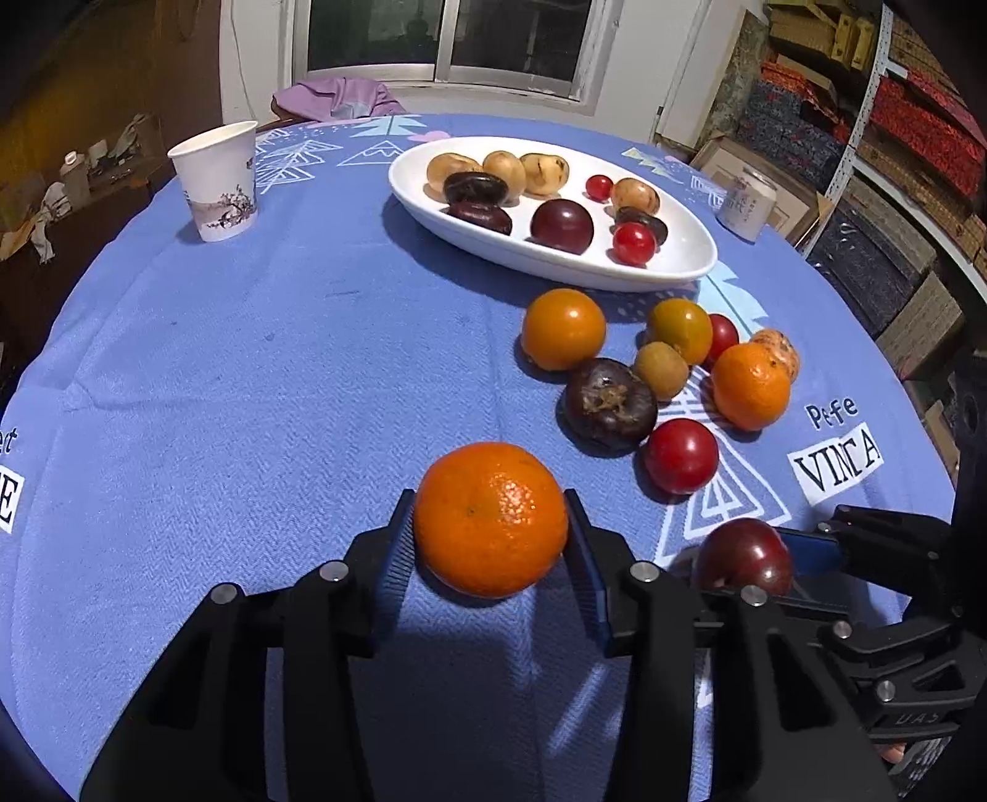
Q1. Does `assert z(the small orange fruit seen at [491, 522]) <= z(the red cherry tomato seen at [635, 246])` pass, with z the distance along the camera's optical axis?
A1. Yes

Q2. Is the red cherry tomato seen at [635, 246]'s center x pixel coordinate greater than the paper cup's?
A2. Yes

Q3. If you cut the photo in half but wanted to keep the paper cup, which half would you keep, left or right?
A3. Left

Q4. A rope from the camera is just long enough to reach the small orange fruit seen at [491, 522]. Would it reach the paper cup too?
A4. No

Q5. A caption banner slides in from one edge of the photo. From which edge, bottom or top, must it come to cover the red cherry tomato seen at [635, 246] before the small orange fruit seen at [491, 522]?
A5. Top

